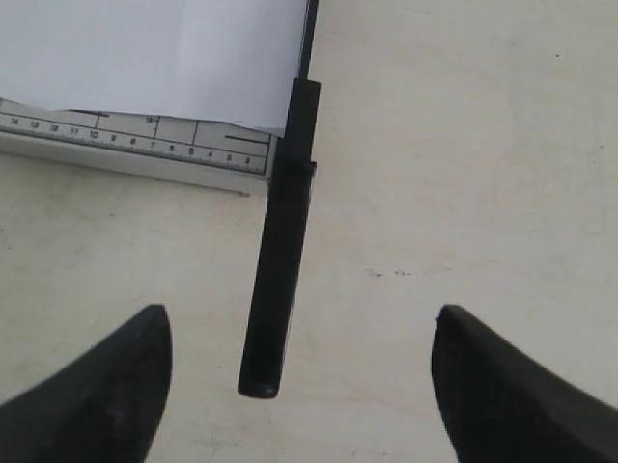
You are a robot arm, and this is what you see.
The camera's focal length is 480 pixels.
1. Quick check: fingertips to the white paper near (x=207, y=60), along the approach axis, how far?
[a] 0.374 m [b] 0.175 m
b
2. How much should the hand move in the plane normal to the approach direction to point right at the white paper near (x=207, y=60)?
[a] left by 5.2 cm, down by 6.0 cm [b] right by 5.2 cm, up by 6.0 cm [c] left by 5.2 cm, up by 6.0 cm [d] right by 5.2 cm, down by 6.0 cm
c
